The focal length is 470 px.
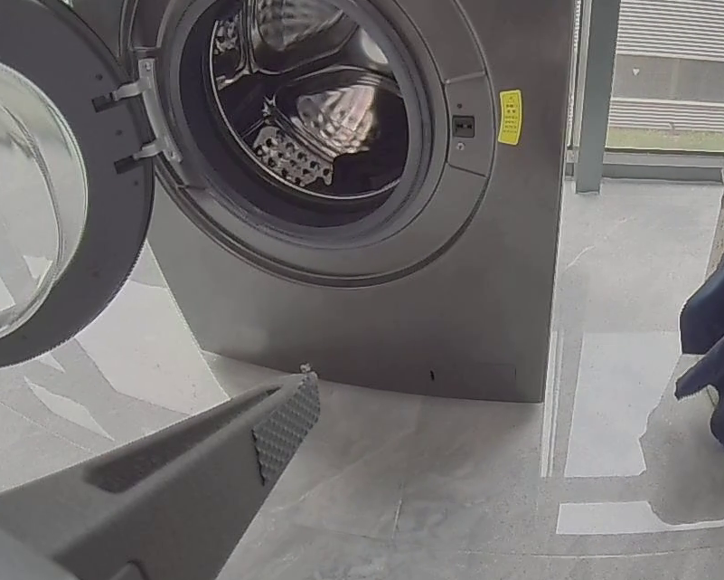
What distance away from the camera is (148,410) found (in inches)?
32.92

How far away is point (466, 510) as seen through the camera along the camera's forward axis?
62.6 centimetres

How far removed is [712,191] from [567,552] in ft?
3.21

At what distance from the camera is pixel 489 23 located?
34.0 centimetres

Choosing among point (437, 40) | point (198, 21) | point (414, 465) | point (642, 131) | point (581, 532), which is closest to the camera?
point (437, 40)

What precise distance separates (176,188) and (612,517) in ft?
2.33

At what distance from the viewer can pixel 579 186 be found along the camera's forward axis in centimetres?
108.5

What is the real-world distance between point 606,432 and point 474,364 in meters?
0.23

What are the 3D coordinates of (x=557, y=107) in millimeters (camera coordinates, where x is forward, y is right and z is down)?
(370, 169, -159)

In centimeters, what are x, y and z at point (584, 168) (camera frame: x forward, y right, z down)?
(104.4, 54.1, -28.5)

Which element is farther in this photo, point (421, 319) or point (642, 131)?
point (642, 131)

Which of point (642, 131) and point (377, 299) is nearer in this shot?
point (377, 299)

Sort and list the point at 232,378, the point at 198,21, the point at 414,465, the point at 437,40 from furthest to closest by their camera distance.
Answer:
the point at 232,378, the point at 414,465, the point at 198,21, the point at 437,40

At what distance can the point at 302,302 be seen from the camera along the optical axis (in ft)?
2.24

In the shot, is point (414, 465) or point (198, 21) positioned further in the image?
point (414, 465)

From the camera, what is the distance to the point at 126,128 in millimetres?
528

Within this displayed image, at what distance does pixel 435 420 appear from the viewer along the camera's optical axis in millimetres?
736

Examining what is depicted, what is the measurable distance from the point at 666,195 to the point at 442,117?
2.975ft

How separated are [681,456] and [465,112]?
57.4 centimetres

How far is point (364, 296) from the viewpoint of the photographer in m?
0.63

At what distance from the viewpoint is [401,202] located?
20.07 inches

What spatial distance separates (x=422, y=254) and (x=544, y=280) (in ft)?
0.47

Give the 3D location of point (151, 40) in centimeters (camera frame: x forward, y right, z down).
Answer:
(49.5, -25.9, -26.0)
